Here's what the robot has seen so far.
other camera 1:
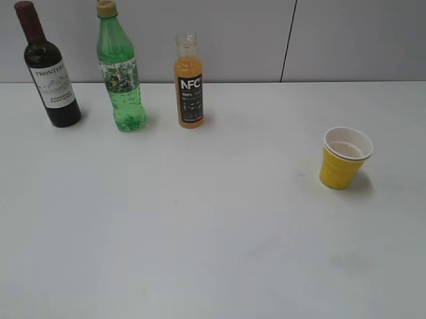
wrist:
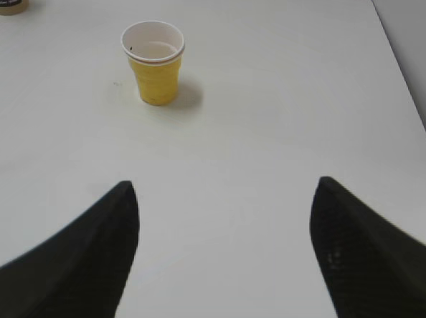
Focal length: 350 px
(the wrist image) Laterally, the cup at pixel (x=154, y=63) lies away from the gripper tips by 7.3 cm to the left.
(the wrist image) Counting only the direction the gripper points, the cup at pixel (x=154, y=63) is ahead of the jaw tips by 27.7 cm.
